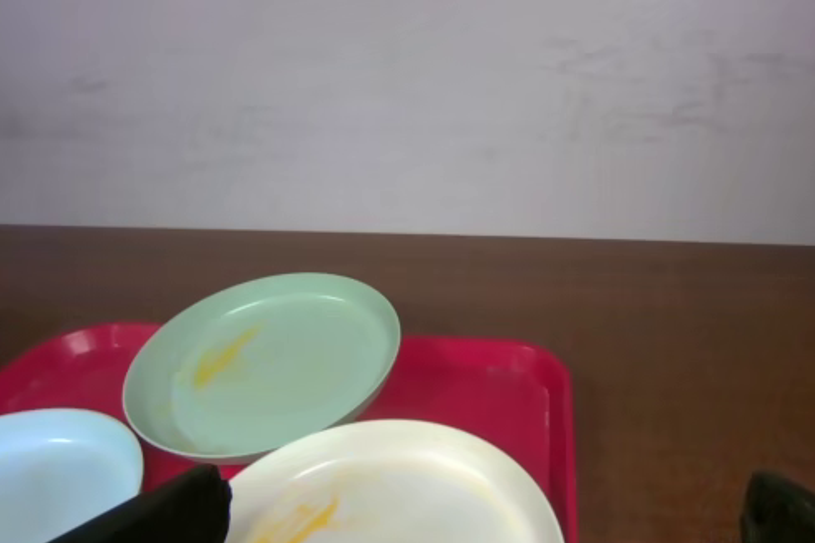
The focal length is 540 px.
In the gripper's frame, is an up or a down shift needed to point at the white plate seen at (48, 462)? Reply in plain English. It's down in the gripper's frame.
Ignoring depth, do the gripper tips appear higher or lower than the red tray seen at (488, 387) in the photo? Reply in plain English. In the photo, the gripper tips appear lower than the red tray seen at (488, 387).
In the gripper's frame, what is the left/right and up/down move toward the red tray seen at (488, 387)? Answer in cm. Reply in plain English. Move the gripper 0.3 centimetres right and 15.1 centimetres down.
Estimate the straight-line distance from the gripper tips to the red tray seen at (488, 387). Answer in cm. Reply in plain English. About 29.7 centimetres.
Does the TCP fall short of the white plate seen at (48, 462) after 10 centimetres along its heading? Yes
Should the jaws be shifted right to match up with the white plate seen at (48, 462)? No
